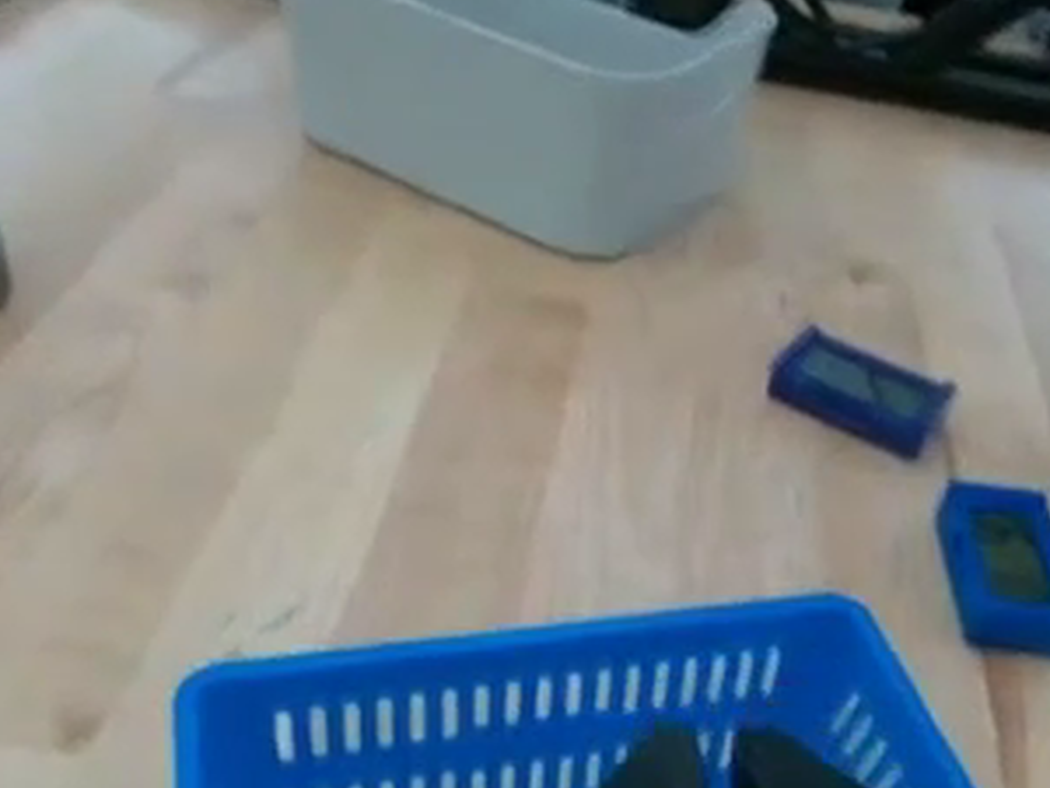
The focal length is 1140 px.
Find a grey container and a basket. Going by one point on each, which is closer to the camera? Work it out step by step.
Grey container: pixel (523, 99), depth ~ 45.2 cm
Basket: pixel (355, 747), depth ~ 24.6 cm
Comparison: 24.6 < 45.2
Answer: basket
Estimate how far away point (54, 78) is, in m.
0.547
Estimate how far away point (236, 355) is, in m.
0.404
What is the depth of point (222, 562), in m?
0.330
